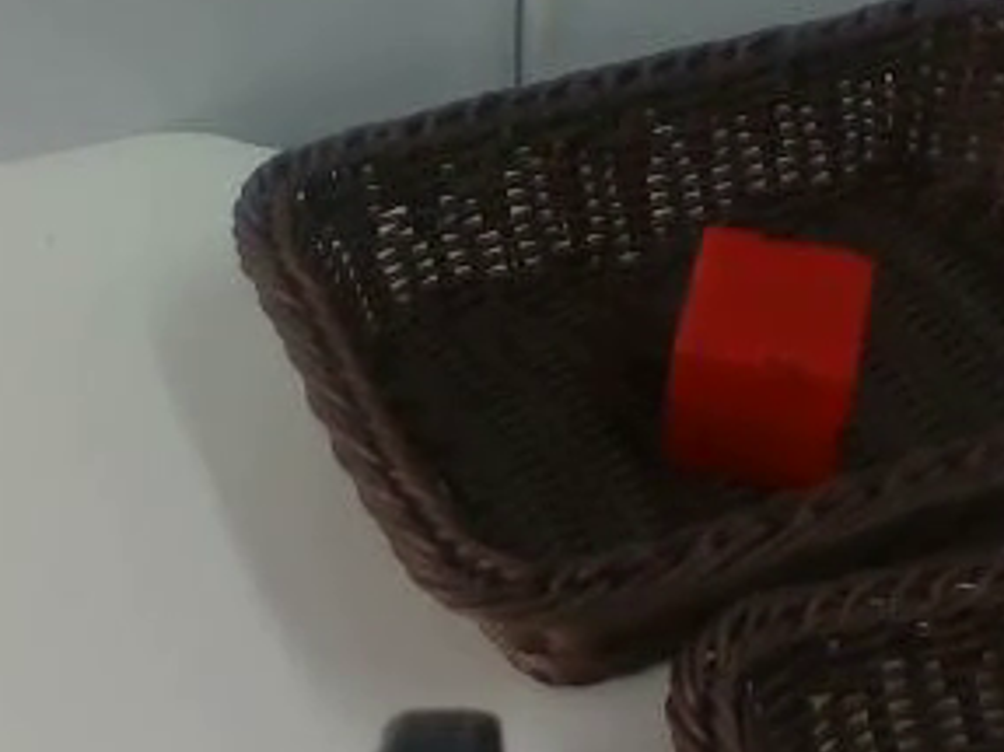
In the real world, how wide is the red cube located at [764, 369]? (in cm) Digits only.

5

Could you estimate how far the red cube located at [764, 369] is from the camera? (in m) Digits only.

0.56

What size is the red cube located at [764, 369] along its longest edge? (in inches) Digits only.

3

